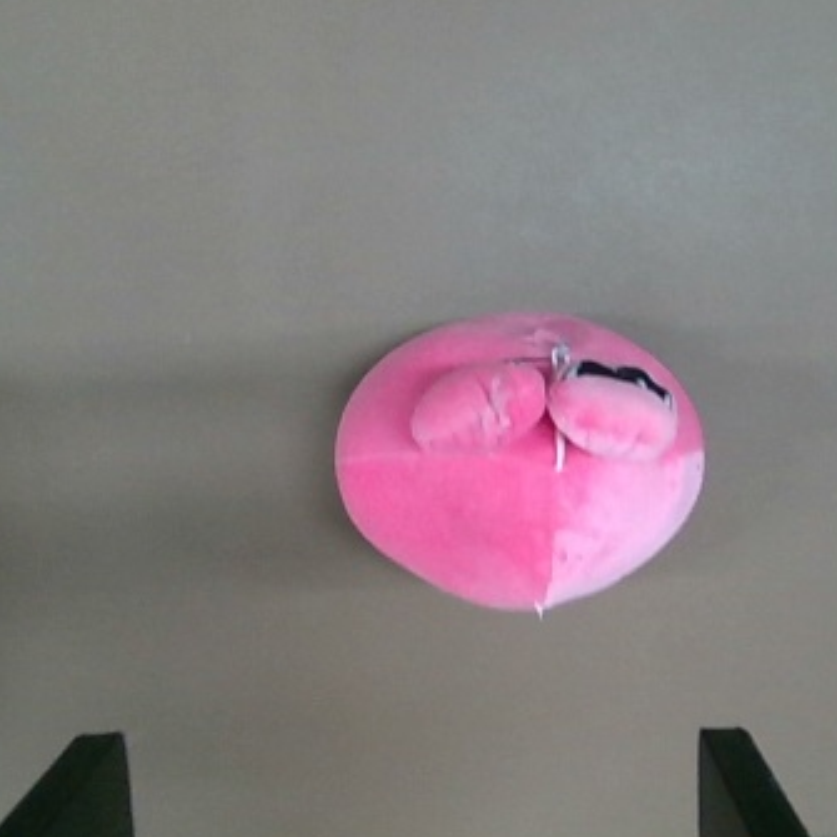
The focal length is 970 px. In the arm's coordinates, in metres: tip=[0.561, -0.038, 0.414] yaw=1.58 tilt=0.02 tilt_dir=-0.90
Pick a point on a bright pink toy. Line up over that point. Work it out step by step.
Bright pink toy: at (518, 460)
Where the gripper would land: (459, 451)
Error right in the picture ~ 0.026 m
Error up in the picture ~ -0.003 m
Picture right, in the arm's axes = (cos(yaw), sin(yaw)) = (cos(1.58), sin(1.58)) = (-0.009, 1.000)
Picture up, in the arm's axes = (-sin(yaw), cos(yaw)) = (-1.000, -0.009)
Move = error right * picture right + error up * picture up = 0.026 * (-0.009, 1.000) + (-0.003) * (-1.000, -0.009) = (0.003, 0.026) m
Goal = tip + move = (0.561, -0.038) + (0.003, 0.026) = (0.564, -0.012) m
Length of the move = sqrt(0.003**2 + 0.026**2) = 0.026 m
Lined up before the move (within 0.02 m)? 0.026 >= 0.02, so no
